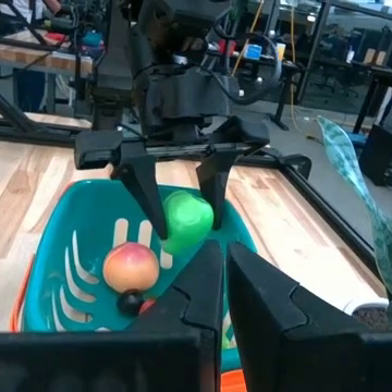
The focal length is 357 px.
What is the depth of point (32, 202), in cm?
57.8
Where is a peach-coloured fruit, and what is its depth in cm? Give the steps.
Location: (132, 267)
Endpoints: (102, 270), (159, 264)
Apparent size = sqrt((159 - 102)**2 + (270 - 264)**2) = 57 px
True size ~ 6.2 cm
Depth = focal length * true size / apparent size = 357 * 6.2 / 57 = 38.8 cm
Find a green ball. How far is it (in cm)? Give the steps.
Location: (187, 219)
Endpoints: (166, 223), (212, 223)
Apparent size = 212 - 166 = 46 px
True size ~ 4.2 cm
Depth = focal length * true size / apparent size = 357 * 4.2 / 46 = 32.6 cm
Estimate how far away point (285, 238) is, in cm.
63.5
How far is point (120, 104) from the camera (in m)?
0.784
